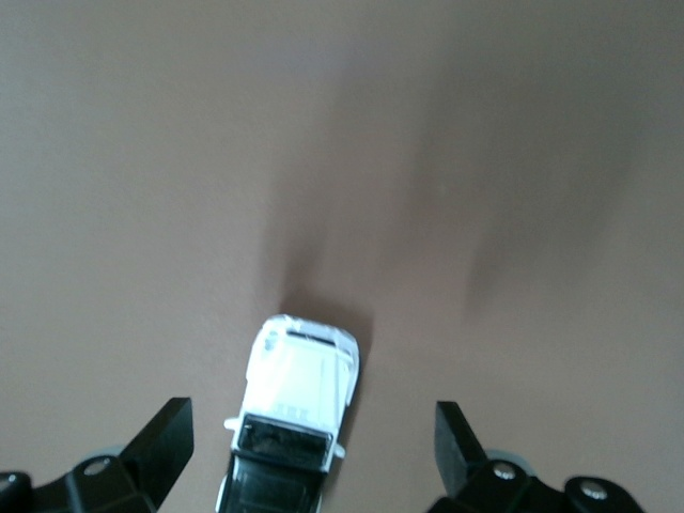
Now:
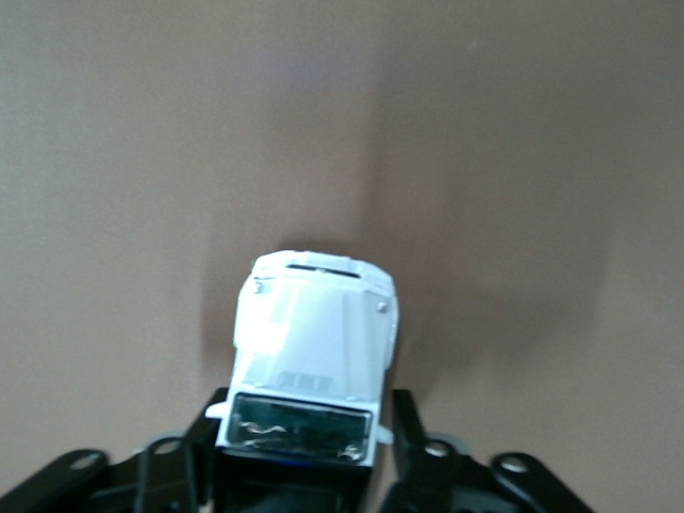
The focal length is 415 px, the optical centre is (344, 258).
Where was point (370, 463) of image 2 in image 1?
[327, 469]
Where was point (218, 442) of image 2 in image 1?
[232, 447]
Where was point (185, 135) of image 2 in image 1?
[223, 226]
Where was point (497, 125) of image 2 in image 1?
[442, 242]
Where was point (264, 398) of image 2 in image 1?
[264, 419]
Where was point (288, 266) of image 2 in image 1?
[287, 332]
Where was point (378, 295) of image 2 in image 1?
[345, 358]
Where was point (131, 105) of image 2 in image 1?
[187, 201]
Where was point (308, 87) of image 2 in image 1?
[312, 202]
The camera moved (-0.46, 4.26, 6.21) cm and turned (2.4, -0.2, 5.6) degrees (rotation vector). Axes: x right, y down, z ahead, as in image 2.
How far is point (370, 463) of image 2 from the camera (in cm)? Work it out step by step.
Same point in image 1: (327, 469)
Lens distortion: small
Without the rotation = (327, 469) rotated by (-2.4, 0.2, -5.6) degrees = (350, 492)
Disparity in y = 492 − 463 = 29 px
Pixels from centre = 492 − 258 = 234 px
Depth = (focal length × move down − pixels from centre × move ahead) ÷ disparity = (415 × 4.26 − 234 × 6.21) ÷ 29 = (1767.9 − 1453.14) ÷ 29 = 314.76 ÷ 29 = 10.9 cm
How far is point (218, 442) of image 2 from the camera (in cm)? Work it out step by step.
Same point in image 1: (232, 447)
Lens distortion: small
Without the rotation = (232, 447) rotated by (-2.4, 0.2, -5.6) degrees = (251, 478)
Disparity in y = 478 − 442 = 36 px
Pixels from centre = 478 − 258 = 220 px
Depth = (focal length × move down − pixels from centre × move ahead) ÷ disparity = (415 × 4.26 − 220 × 6.21) ÷ 36 = (1767.9 − 1366.2) ÷ 36 = 401.7 ÷ 36 = 11.2 cm
